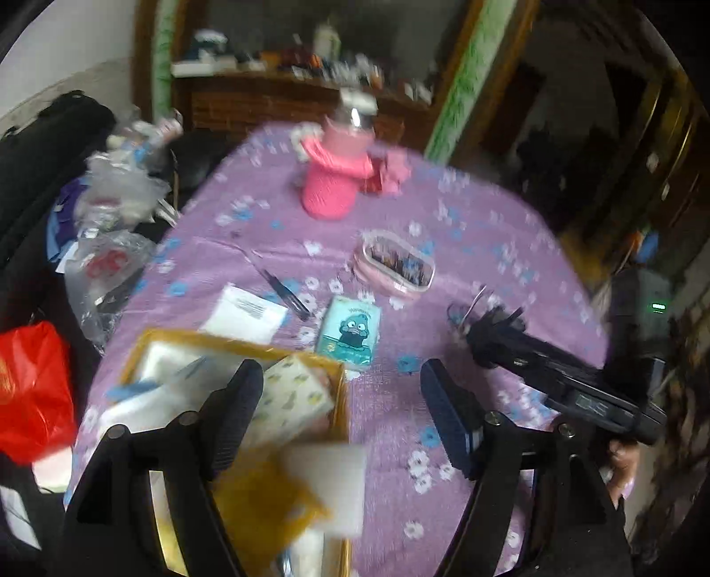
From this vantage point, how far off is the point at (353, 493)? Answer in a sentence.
The z-distance from the camera to the point at (353, 493) is 14.3cm.
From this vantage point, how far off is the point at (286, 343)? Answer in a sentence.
The z-distance from the camera to the point at (286, 343) is 26.8cm.
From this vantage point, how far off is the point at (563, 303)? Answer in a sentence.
The z-distance from the camera to the point at (563, 303) is 45.3cm.
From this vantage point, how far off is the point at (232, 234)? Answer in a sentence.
The z-distance from the camera to the point at (232, 234) is 33.5cm.
